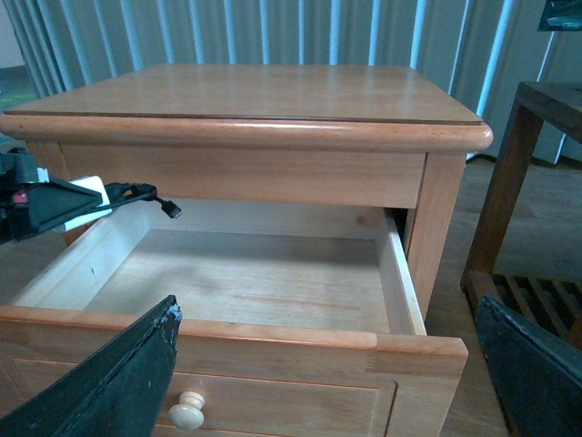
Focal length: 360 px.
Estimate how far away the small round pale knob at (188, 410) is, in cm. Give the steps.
Actual span ≈ 2.2 cm
Edge pixels: (169, 410), (200, 410)
Apparent span = 200 - 169 = 31 px
Distance from the camera = focal length · actual span / apparent span = 360 · 2.2 / 31 = 25.5 cm
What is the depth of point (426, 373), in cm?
23.2
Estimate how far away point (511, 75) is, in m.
1.44
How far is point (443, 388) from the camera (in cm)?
23.7
